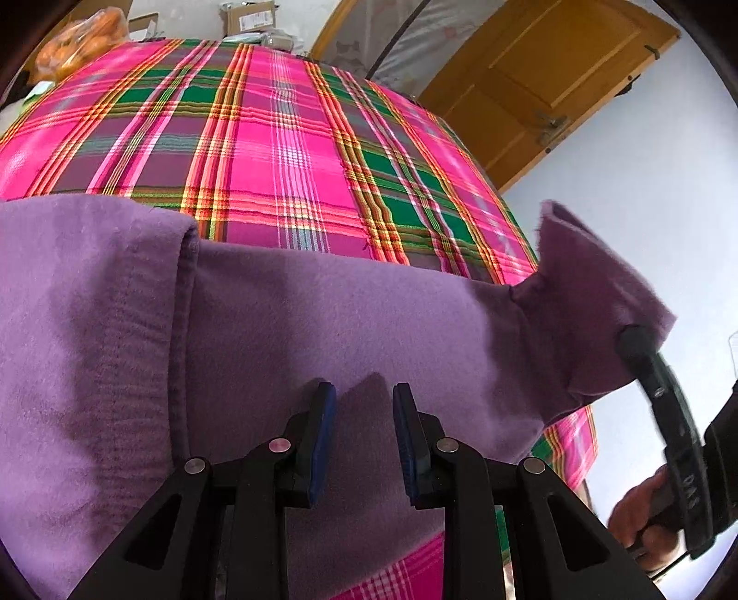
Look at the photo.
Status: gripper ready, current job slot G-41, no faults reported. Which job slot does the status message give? G-41
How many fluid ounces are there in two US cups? Two US cups equal 16 US fluid ounces.
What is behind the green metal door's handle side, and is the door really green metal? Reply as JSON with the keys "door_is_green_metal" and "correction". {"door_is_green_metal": false, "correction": "The door is brown and looks wooden, and what is behind it can't be seen."}
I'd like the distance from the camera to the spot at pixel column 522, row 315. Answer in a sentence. That's 22 cm.
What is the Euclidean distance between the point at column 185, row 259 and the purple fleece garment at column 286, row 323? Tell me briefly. About 5 cm.
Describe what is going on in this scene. A purple piece of fabric, possibly a garment, is spread over a surface covered with a bright plaid cloth. One gripper is open above the fabric in the foreground, while another black tool near a person's hand on the right is at a raised part of it. A wooden door and some packaging can be seen in the background.
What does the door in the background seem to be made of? Wood
